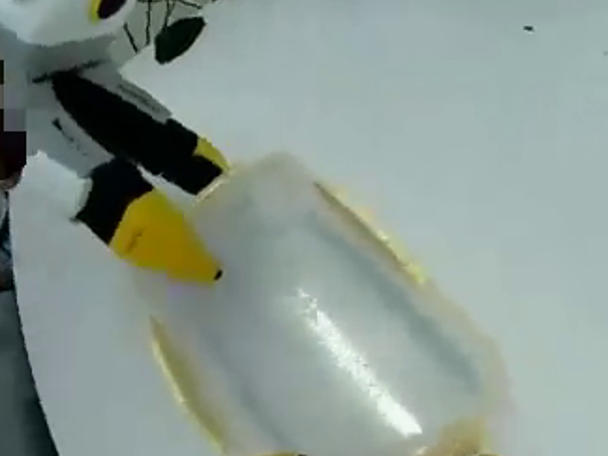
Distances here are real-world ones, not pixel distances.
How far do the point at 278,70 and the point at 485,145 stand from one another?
23.0 centimetres

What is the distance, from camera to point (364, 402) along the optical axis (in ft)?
0.646

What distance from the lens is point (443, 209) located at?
0.807 ft

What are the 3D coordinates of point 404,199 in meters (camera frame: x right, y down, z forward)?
(0.067, -0.019, 0.258)

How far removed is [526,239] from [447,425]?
12.3 centimetres

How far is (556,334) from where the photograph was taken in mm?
181

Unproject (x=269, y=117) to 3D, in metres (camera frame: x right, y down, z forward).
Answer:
(-0.034, -0.100, 0.351)

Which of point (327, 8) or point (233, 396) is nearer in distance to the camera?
point (233, 396)

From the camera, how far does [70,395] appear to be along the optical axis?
0.260 meters

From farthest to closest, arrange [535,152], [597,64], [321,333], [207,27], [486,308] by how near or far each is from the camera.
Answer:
[207,27]
[597,64]
[535,152]
[321,333]
[486,308]

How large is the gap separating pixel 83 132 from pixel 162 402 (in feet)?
0.576

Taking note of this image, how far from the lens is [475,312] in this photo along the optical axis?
0.204 m

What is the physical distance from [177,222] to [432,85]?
0.834 feet

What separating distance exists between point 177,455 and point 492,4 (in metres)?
0.526

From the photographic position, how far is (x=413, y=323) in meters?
0.212

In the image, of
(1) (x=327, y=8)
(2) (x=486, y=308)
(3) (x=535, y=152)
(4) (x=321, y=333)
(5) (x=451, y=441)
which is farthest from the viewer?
(1) (x=327, y=8)

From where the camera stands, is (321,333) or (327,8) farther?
(327,8)

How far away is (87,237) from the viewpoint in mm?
350

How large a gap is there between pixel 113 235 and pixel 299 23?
1.306 ft

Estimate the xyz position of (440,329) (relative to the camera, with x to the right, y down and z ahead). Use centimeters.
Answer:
(7.5, 5.6, 20.6)

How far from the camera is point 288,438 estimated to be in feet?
0.650

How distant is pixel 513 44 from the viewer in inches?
12.68

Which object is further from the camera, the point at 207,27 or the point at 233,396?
the point at 207,27
